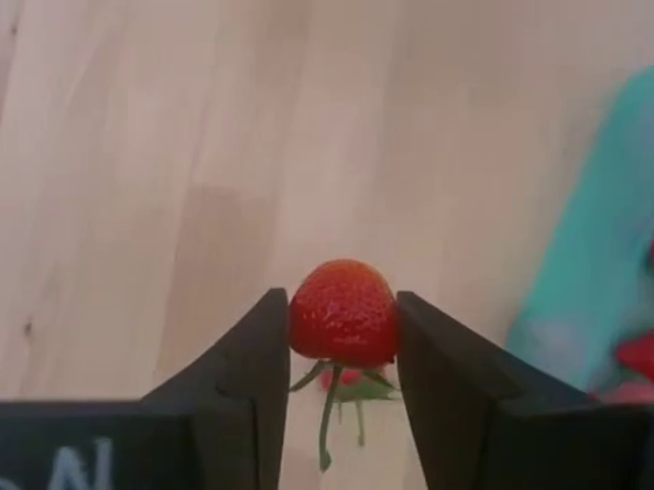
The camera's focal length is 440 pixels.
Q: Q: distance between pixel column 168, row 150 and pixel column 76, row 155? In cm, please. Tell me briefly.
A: Estimated: 4 centimetres.
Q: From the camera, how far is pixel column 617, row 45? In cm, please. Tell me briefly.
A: The depth is 26 centimetres.
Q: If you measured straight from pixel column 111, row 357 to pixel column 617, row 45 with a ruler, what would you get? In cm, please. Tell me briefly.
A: Approximately 32 centimetres.
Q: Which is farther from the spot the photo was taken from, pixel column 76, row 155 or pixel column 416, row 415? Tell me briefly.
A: I think pixel column 76, row 155.
